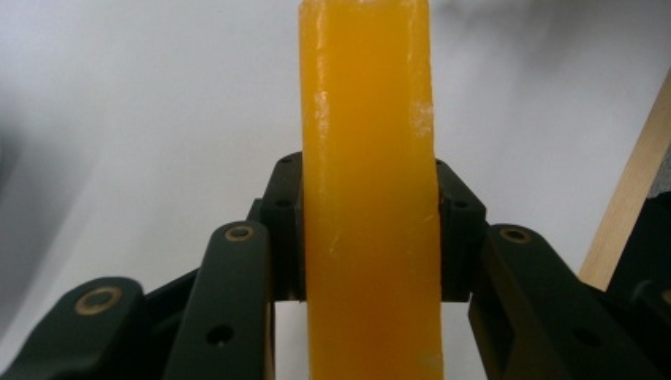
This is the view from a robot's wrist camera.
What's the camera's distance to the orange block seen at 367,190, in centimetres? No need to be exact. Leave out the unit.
8

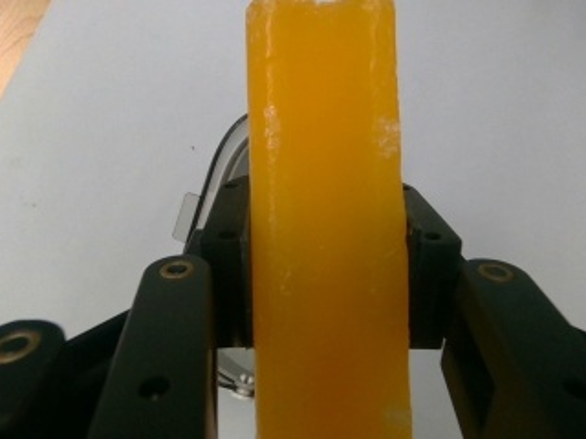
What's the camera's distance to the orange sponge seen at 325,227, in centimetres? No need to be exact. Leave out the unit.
8

